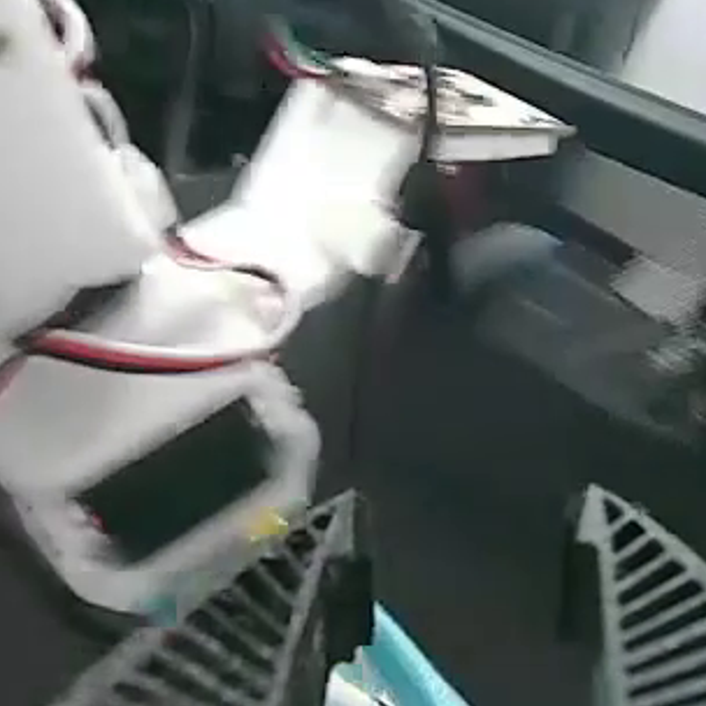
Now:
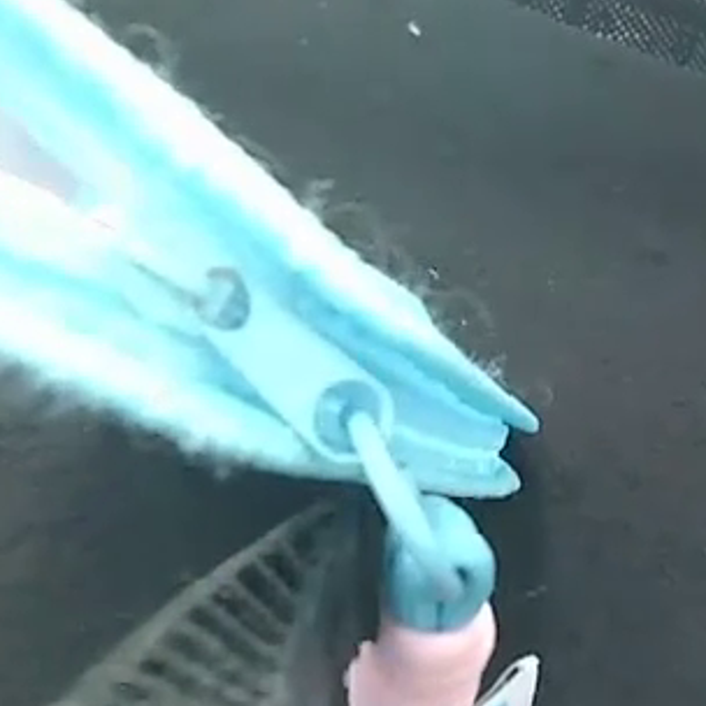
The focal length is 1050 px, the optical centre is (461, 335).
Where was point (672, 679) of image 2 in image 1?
out of view
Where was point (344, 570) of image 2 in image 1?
on the gripper
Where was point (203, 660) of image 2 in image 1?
on the gripper
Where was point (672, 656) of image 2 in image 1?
out of view
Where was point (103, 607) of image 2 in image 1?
out of view
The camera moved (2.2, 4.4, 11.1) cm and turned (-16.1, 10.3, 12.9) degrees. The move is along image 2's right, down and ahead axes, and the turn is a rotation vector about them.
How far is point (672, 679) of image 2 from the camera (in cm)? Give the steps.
Same point in image 1: out of view, so can't triangulate
Estimated depth: about 23.7 cm
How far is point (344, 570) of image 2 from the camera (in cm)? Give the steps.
Same point in image 1: it moves with the camera, so can't triangulate
Estimated depth: about 11.3 cm
